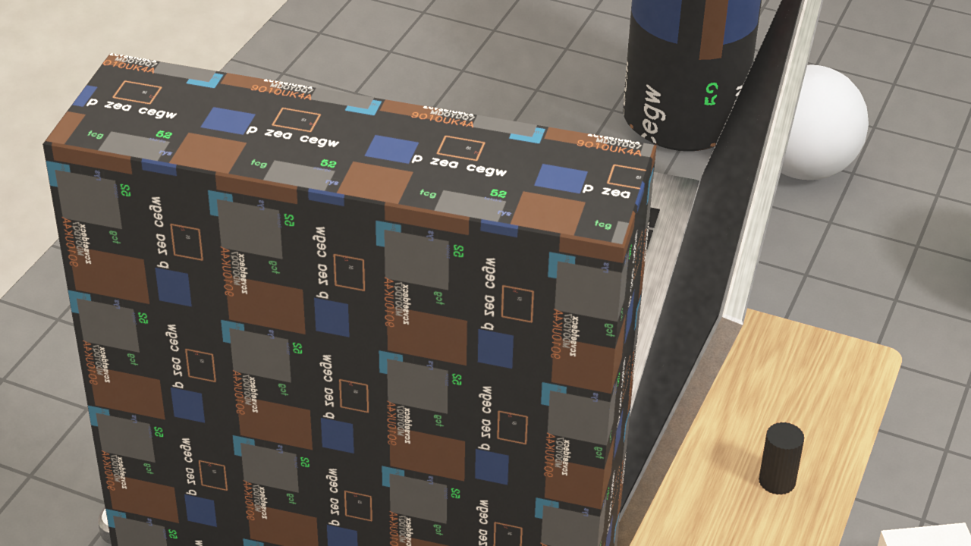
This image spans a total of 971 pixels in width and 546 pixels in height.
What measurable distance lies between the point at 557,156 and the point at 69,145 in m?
0.157

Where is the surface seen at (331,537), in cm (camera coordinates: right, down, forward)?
(-5.7, 9.8, 68.3)

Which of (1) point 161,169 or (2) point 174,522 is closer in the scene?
(1) point 161,169

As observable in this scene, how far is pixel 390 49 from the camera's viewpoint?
45.35 inches

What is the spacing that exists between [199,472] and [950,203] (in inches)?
20.96

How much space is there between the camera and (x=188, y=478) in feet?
2.240

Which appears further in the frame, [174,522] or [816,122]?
[816,122]

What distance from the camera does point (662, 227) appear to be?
1.004 metres

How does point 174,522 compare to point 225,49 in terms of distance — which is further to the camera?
point 225,49

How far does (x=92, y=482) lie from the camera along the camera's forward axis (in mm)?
872

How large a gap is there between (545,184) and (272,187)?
8.6 centimetres

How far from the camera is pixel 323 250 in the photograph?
0.592 m

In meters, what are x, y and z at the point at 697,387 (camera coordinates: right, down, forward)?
(0.078, 0.042, 0.681)

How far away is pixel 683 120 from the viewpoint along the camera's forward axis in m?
1.056

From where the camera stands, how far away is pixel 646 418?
0.791 metres

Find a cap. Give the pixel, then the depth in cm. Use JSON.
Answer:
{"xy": [781, 458], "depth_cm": 85.8}

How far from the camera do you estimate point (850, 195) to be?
3.442 ft

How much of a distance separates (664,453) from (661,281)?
0.891 ft
